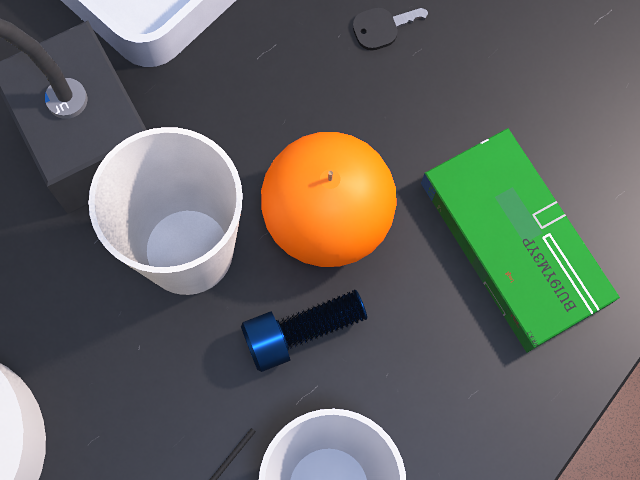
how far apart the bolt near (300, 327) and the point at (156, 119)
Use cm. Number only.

16.8

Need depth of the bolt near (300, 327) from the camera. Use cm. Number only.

57.3

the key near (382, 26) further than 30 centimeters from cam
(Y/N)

Y

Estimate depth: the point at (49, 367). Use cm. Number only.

58.8

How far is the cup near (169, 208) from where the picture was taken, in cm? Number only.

60.3

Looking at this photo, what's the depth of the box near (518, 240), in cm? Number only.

59.1

